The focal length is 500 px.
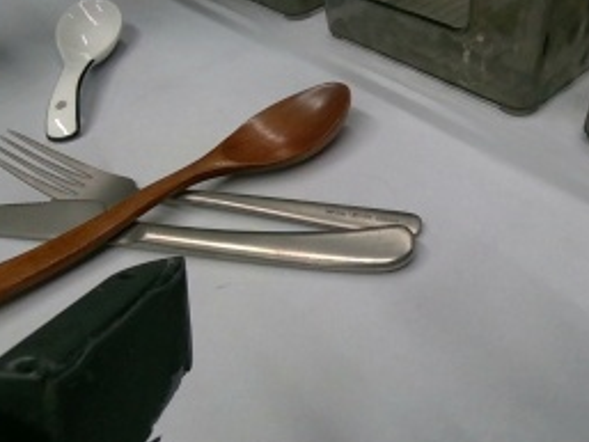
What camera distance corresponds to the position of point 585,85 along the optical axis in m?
0.227

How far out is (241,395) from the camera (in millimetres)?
155

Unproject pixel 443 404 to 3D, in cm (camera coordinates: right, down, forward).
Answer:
(4.3, 5.3, 13.8)

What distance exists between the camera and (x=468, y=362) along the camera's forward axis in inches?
5.69

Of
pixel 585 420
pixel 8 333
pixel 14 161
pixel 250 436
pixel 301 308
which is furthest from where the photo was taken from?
pixel 14 161

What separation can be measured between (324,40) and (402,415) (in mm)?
240

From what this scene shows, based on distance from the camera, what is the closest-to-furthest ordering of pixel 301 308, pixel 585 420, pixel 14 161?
pixel 585 420 → pixel 301 308 → pixel 14 161

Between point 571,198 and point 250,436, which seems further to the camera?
point 571,198

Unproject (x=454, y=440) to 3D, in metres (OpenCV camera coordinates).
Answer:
(0.044, 0.061, 0.130)

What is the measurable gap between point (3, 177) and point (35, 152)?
0.064ft

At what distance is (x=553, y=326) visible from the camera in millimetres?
146

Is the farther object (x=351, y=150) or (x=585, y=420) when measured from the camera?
(x=351, y=150)

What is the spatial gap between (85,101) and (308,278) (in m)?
0.201

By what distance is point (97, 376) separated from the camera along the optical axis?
63 millimetres

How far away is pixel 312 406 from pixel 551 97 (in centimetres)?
18.1

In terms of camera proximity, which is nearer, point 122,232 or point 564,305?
point 564,305

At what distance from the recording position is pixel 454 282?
6.54 inches

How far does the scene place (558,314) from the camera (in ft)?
0.486

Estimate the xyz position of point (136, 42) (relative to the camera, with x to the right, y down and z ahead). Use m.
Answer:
(-0.105, -0.121, 0.361)

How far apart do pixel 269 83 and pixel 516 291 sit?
7.27 inches

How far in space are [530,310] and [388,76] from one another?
0.520ft

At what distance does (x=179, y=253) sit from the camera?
0.204 metres

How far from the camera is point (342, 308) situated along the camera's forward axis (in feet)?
0.555
